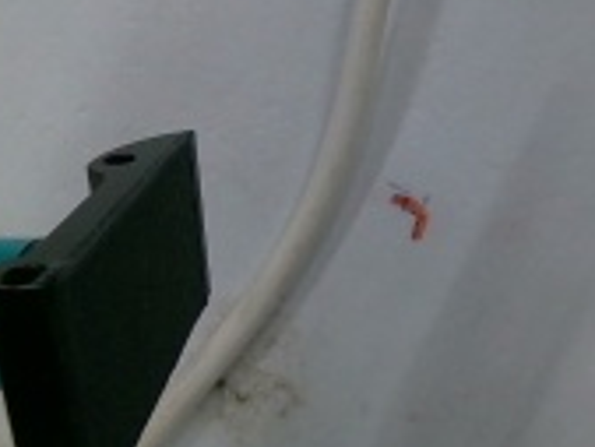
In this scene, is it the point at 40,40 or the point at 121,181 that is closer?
the point at 121,181

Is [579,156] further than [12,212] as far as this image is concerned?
No

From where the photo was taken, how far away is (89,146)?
0.602 feet

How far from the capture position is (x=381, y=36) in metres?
0.165

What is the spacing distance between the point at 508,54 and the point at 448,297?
2.22 inches

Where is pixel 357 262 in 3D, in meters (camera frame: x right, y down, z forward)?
(0.014, 0.009, 0.173)

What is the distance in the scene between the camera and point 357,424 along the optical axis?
0.174 metres

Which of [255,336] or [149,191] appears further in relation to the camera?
[255,336]

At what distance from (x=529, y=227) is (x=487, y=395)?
0.039 m

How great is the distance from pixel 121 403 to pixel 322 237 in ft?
0.301

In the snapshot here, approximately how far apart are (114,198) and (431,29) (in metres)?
0.103

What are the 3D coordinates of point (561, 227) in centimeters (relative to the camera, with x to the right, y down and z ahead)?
(5.9, 0.1, 16.5)

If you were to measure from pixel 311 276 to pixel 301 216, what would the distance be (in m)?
0.014

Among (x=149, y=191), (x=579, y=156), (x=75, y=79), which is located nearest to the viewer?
(x=149, y=191)

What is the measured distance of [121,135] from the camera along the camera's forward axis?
18.2 centimetres

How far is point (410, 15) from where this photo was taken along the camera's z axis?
16.9cm

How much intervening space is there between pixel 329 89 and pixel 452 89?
2.8 centimetres

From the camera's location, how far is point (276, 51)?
175 mm

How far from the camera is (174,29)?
179mm

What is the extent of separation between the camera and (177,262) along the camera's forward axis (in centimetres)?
10.3

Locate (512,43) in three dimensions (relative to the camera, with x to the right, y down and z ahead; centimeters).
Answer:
(4.8, -4.0, 16.5)

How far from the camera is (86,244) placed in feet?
0.258

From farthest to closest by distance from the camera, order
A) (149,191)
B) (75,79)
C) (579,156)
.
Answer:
(75,79) > (579,156) > (149,191)
